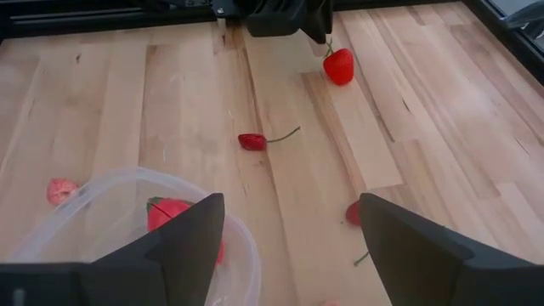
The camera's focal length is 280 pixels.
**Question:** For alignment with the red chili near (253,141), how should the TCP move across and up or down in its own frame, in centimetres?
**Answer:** Shift 2.9 cm to the left and 3.5 cm down.

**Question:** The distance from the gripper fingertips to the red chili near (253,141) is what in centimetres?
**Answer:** I'd put it at 19.2 cm.

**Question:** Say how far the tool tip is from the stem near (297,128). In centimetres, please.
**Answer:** The gap is 21.5 cm.

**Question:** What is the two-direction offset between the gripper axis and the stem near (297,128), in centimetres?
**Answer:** In the gripper's own frame, pointing the fingers straight at the stem near (297,128) calls for a shift of 2.1 cm to the right and 2.8 cm down.

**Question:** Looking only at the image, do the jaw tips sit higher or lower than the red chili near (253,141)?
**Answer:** The jaw tips are lower in the image.

